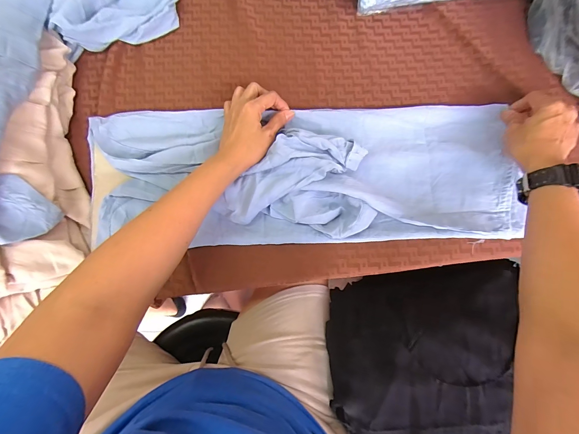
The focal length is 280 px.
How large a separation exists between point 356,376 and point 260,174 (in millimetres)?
327

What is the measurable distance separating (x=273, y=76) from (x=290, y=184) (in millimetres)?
201

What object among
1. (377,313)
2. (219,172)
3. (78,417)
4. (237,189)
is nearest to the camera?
(78,417)

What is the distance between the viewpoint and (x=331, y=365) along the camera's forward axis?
463 millimetres

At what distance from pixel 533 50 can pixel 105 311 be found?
69.2cm

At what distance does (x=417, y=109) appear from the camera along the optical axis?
44.1cm

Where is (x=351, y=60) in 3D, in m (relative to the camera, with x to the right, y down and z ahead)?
(0.105, -0.263, 0.463)

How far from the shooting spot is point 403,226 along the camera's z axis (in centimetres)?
41.0

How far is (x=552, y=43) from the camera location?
0.425 m

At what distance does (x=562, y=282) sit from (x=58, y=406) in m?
0.442

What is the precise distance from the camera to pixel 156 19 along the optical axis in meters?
0.443

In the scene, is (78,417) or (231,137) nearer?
(78,417)

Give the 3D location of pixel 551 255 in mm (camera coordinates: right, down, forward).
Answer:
(281, 41, 297)

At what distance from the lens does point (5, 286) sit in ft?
1.100

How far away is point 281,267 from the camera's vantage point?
418 mm

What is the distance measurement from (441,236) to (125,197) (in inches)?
18.30

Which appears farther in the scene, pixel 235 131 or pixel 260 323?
pixel 260 323

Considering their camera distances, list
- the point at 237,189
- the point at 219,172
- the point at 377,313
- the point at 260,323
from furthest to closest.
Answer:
the point at 260,323 > the point at 377,313 > the point at 237,189 > the point at 219,172

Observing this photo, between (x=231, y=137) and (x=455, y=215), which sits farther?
(x=455, y=215)

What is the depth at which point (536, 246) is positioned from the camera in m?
0.315

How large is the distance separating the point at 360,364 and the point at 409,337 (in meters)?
0.082

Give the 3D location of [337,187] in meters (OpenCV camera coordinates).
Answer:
(0.068, -0.042, 0.389)

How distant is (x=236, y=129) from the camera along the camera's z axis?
378 millimetres
